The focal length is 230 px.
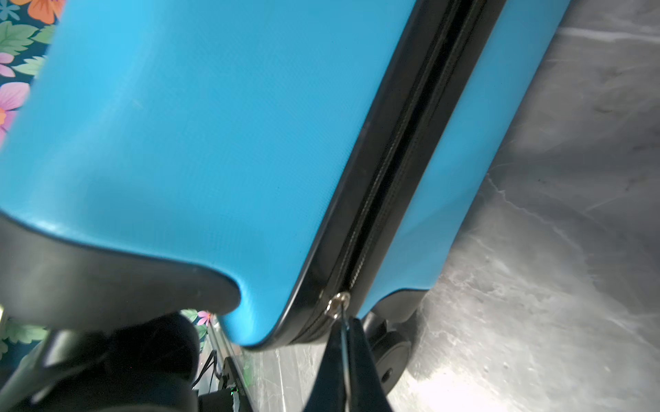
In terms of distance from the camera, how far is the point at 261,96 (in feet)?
0.20

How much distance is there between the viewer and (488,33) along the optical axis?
92mm

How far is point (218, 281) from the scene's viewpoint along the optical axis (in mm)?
76

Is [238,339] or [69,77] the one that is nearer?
[69,77]

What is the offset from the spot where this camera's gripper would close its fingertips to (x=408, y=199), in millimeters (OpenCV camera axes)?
(29, -50, 6)

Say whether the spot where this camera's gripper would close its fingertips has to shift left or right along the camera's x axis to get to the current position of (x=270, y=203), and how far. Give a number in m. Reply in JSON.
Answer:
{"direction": "left", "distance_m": 0.023}

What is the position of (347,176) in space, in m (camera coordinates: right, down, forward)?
(0.001, -0.007, 0.083)

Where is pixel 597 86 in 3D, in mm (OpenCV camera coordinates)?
(163, -68, 149)

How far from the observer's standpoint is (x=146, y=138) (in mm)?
54

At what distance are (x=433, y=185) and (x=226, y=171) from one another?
94 mm

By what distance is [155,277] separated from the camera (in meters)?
0.07

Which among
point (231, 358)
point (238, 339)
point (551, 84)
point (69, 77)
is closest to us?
point (69, 77)

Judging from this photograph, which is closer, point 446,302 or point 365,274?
point 365,274

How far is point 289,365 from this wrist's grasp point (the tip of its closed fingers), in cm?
31.9

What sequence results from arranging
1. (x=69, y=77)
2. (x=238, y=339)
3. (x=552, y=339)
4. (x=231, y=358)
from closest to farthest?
(x=69, y=77)
(x=238, y=339)
(x=552, y=339)
(x=231, y=358)

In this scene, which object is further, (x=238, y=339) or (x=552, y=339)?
(x=552, y=339)

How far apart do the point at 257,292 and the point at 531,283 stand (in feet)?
0.56

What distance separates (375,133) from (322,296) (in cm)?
6.6

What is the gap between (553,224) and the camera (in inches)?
6.00

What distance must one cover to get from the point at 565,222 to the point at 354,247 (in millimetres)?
146

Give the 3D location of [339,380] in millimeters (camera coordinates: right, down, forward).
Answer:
(-2, 50, 68)

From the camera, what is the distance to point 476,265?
182mm

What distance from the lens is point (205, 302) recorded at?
0.253 ft

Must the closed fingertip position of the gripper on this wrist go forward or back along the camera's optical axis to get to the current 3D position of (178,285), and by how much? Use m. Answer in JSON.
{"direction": "back", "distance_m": 0.025}

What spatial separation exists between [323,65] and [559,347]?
0.20 meters

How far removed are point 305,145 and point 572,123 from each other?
0.614 ft

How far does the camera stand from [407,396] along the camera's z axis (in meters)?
0.20
